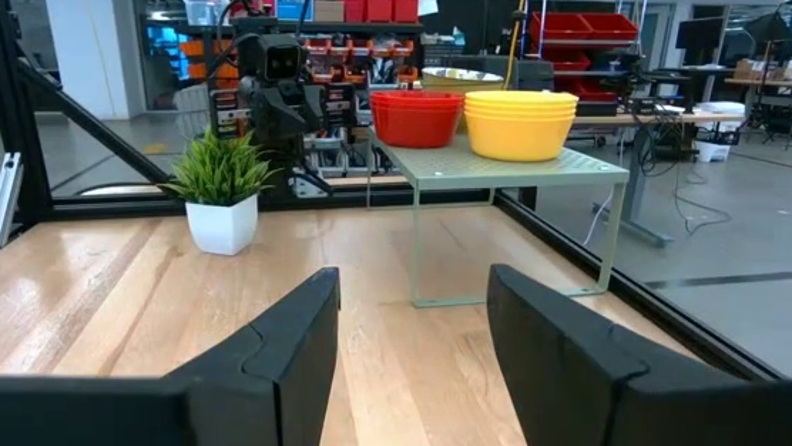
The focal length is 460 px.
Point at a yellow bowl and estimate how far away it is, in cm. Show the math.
Position in the image: (507, 138)
Edges: (468, 136), (564, 139)
Span in the image = sqrt((564 - 468)**2 + (139 - 136)**2) = 96 px
Real span ~ 9.8 cm
Distance = focal length * real span / span in the image = 460 * 9.8 / 96 = 47.0 cm
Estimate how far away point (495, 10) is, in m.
4.20
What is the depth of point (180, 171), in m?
0.57
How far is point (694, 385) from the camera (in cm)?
5.5
